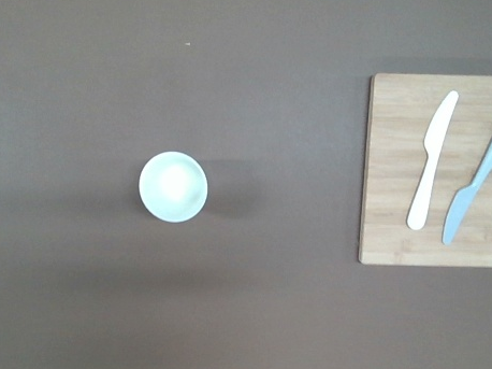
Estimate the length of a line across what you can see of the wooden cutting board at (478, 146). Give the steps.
Physical size ≈ 23.7 cm
Endpoints: (475, 266), (480, 77)
Size in the image = √((480 - 475)² + (266 - 77)²) = 189 px
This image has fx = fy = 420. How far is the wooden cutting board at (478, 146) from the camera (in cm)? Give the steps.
Distance = focal length · physical size / size in the image = 420 · 23.7 / 189 = 52.7 cm
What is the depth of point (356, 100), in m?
0.518
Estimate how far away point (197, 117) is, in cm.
52.2
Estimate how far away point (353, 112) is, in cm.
52.1
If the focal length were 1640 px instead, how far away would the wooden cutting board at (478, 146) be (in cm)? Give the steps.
Distance = focal length · physical size / size in the image = 1640 · 23.7 / 189 = 205.7 cm
